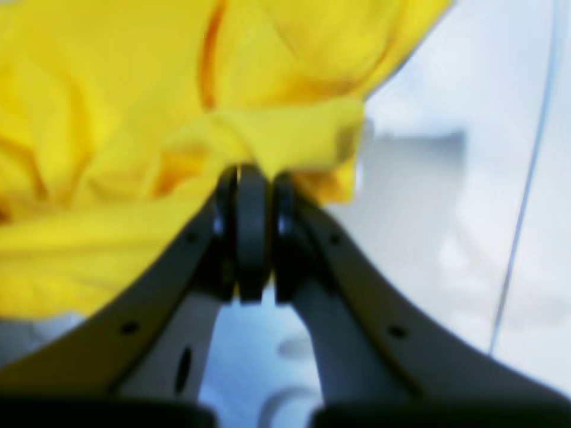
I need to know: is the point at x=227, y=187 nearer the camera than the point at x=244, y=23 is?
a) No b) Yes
b) Yes
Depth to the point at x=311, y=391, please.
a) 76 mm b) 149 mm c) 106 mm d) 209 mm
d) 209 mm
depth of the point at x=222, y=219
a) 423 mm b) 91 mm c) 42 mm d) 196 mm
b) 91 mm
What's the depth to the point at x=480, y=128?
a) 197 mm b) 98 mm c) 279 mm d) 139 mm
d) 139 mm
